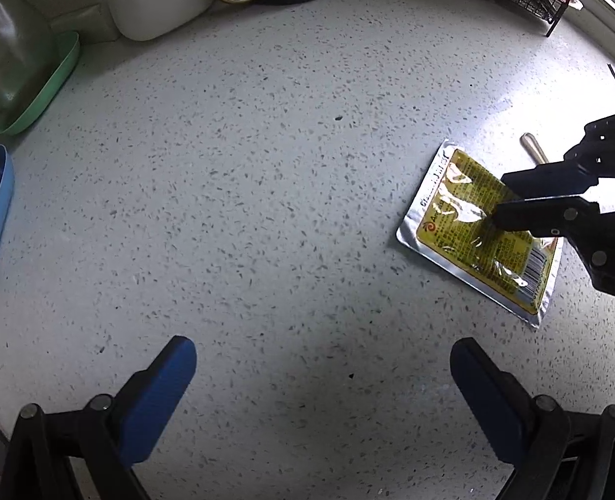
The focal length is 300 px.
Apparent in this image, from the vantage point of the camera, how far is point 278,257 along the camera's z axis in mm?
135

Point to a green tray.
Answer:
(47, 96)

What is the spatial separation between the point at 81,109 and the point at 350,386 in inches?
10.36

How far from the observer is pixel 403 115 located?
0.155 meters

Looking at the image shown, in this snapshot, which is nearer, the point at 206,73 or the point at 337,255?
the point at 337,255

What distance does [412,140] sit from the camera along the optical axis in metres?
0.150

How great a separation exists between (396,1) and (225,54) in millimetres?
161

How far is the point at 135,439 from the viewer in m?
0.060

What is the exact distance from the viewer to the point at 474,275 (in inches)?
5.19

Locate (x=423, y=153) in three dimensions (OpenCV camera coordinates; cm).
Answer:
(6.3, -5.3, 14.9)

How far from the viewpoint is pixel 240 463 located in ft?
0.379

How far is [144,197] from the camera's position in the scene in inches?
5.67

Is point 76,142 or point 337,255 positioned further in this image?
point 76,142

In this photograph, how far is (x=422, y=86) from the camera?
16.1 centimetres

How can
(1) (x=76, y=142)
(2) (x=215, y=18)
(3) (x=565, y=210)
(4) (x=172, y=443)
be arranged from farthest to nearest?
(2) (x=215, y=18), (1) (x=76, y=142), (4) (x=172, y=443), (3) (x=565, y=210)

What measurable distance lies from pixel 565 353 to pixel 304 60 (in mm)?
245

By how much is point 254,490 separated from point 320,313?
9.9 centimetres

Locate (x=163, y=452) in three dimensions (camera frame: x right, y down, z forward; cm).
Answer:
(-7.6, 10.5, 11.6)

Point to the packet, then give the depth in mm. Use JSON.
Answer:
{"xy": [459, 220], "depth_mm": 139}
